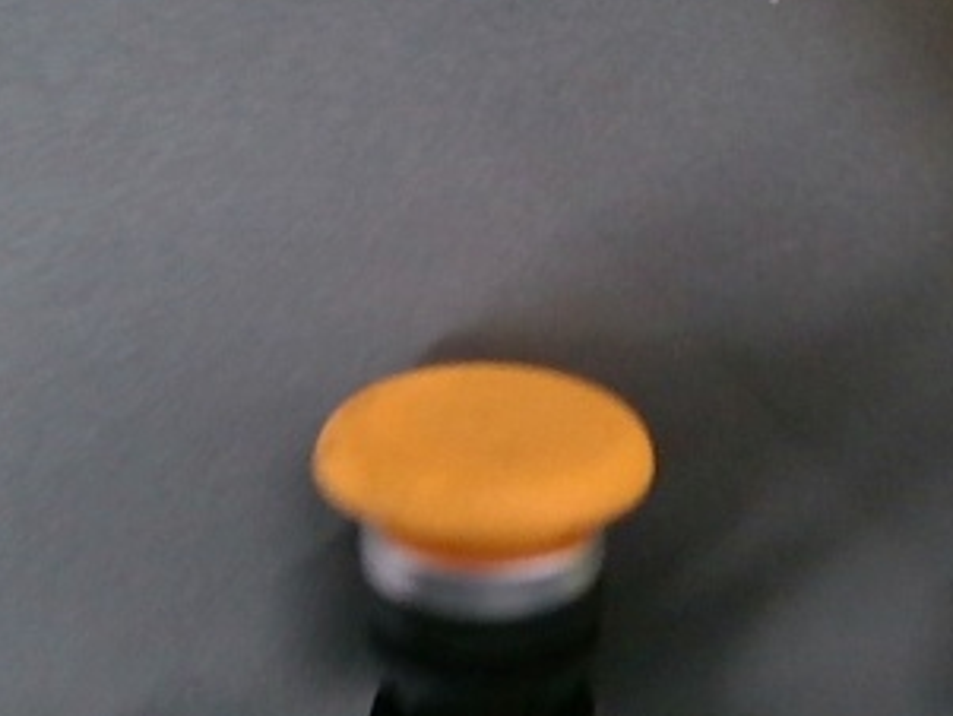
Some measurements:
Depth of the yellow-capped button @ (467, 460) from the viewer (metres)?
Roughly 0.136 m.

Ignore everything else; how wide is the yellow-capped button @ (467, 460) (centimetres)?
Approximately 3.9 cm.

